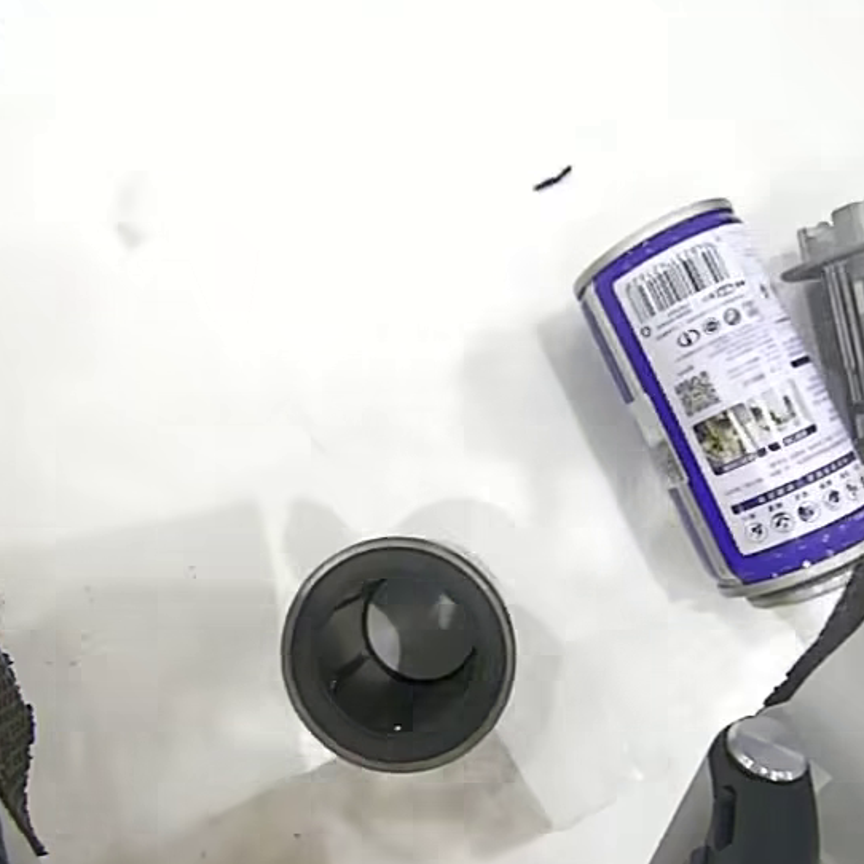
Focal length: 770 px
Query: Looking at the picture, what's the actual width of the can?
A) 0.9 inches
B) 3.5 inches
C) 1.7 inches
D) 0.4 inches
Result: C
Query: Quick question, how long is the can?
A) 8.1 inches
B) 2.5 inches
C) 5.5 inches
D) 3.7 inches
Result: D
